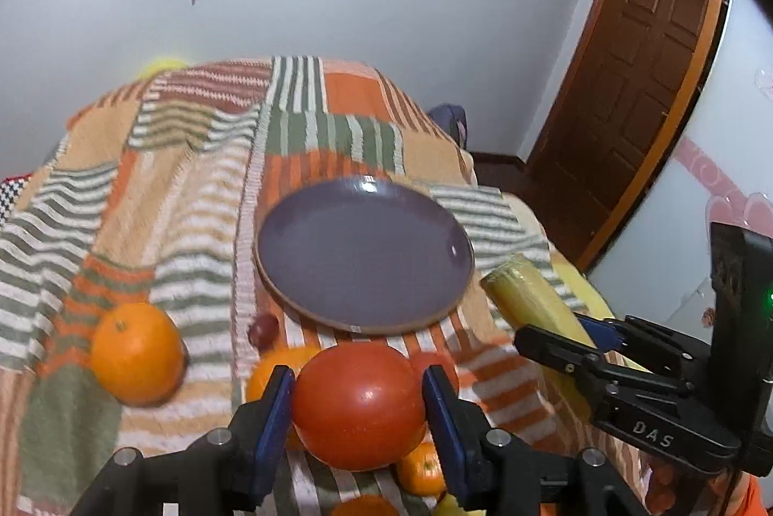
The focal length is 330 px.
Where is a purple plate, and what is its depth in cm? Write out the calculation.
Pixel: (360, 254)
Edge pixels: (265, 220), (465, 291)
Span in pixels = √((465 - 265)² + (291 - 220)²) = 212 px
Physical span ≈ 18.8 cm
Distance = focal length · physical span / span in pixels = 330 · 18.8 / 212 = 29.3 cm
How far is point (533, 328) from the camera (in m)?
0.160
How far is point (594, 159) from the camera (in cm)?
150.1
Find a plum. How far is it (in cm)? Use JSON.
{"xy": [263, 328], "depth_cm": 22.3}
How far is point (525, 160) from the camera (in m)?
1.984
